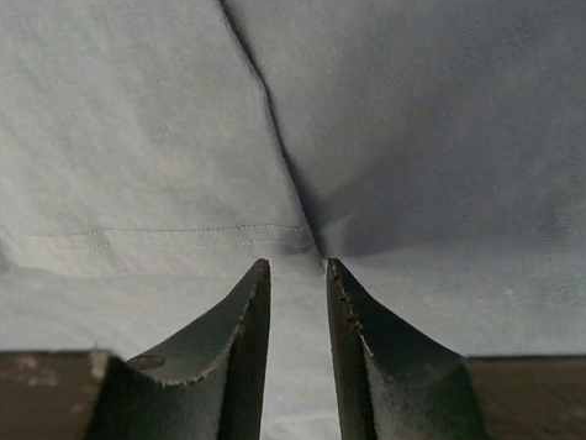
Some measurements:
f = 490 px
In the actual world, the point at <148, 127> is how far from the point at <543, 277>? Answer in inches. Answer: About 4.7 in.
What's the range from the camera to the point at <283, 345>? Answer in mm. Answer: About 196 mm.
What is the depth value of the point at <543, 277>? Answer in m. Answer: About 0.131 m.
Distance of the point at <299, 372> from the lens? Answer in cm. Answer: About 20.4 cm.
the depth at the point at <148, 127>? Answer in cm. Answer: About 14.3 cm.
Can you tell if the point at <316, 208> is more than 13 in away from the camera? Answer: No.
